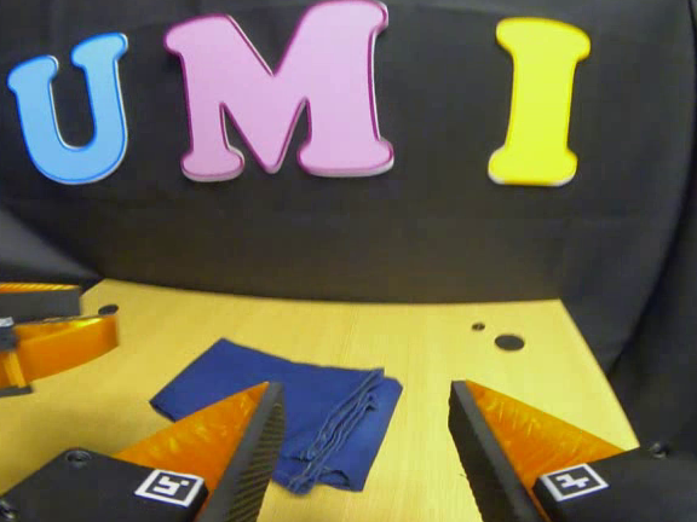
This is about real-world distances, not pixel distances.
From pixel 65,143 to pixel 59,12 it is 321mm.
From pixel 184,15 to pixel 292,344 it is 670mm.
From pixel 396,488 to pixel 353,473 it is 55mm.
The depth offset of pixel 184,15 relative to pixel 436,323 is -234mm.
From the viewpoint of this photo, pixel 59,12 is 445mm away.
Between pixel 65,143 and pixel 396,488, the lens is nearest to pixel 396,488.
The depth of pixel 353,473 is 397mm.
